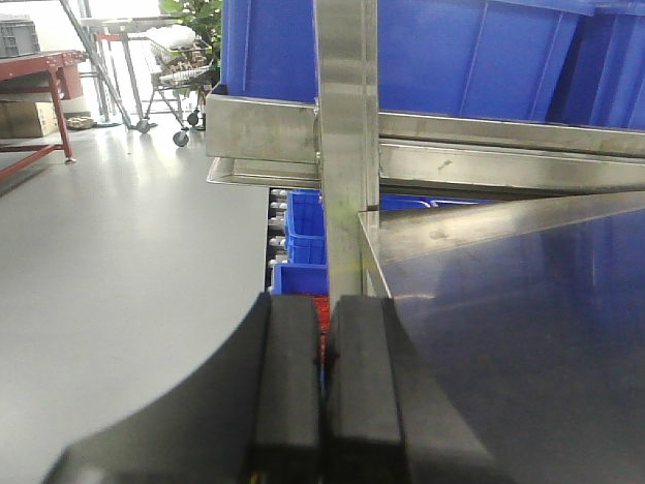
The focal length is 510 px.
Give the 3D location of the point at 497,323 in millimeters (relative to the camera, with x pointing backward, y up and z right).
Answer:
(-360, -55, 120)

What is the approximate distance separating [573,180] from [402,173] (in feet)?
0.688

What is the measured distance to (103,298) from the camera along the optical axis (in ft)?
5.755

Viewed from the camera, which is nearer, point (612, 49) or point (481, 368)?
point (481, 368)

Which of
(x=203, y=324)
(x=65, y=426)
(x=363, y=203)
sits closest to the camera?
(x=363, y=203)

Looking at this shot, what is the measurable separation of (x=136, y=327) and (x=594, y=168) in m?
1.363

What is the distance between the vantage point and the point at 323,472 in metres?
0.080

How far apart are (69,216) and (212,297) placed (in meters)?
1.144

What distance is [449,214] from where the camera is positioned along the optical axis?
0.564 m

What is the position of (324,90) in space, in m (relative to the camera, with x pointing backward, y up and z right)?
(-0.527, 0.157, 0.002)

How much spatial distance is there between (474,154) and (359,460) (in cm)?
55.7

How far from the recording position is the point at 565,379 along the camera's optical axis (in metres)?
0.308

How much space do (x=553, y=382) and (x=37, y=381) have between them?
1.402 meters

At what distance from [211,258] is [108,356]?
2.103ft

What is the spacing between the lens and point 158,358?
1447 millimetres

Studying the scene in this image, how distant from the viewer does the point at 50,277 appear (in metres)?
1.899

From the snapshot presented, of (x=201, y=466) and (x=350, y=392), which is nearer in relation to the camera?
(x=201, y=466)

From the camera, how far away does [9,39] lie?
290.8 centimetres

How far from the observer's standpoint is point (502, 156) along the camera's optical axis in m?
0.597

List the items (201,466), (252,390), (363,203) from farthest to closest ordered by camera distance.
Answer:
(363,203) > (252,390) > (201,466)

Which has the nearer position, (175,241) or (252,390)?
(252,390)

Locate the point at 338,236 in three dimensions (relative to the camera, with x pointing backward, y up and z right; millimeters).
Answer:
(-598, 7, 19)

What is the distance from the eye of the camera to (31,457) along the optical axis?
116.9 cm
